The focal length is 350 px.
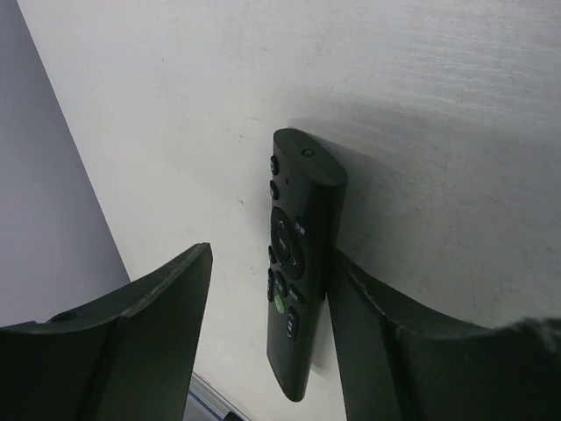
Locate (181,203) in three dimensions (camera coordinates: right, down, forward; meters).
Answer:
(-0.060, -0.007, 0.213)

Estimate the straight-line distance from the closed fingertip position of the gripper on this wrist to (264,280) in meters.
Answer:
0.052

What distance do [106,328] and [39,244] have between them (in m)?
0.352

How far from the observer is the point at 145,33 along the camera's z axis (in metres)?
0.157

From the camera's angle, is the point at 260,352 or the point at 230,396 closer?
the point at 260,352

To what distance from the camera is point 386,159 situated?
0.112 m

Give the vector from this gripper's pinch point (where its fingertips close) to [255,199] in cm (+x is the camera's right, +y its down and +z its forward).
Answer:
(-0.6, -2.4, 1.6)

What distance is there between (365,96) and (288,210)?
0.045m

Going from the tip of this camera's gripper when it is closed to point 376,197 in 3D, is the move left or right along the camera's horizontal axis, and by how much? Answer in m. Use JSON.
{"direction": "right", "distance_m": 0.040}

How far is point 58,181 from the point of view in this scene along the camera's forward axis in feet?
1.094

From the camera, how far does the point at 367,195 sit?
12.4 centimetres

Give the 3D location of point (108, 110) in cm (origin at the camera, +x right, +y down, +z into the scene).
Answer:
(-10.7, -6.6, 21.5)

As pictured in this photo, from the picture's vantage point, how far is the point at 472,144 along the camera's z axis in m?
0.094

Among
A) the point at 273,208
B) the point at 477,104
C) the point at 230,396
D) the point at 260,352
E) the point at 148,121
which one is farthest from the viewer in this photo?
the point at 230,396

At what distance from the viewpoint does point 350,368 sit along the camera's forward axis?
10.2 cm

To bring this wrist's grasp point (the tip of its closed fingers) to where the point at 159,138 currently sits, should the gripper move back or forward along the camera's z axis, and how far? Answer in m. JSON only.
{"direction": "forward", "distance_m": 0.043}

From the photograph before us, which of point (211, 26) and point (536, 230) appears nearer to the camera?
point (536, 230)

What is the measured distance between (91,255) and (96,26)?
0.948 ft

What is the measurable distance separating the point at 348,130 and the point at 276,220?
1.71 inches

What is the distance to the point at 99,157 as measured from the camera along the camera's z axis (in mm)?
262

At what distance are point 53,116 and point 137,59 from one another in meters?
0.193

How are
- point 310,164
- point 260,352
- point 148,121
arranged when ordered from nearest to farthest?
point 310,164 < point 148,121 < point 260,352

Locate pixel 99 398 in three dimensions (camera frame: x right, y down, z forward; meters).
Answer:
(-0.034, 0.035, 0.064)

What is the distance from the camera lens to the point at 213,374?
35.1 cm

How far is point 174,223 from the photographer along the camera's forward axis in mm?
233

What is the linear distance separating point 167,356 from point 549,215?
0.110m
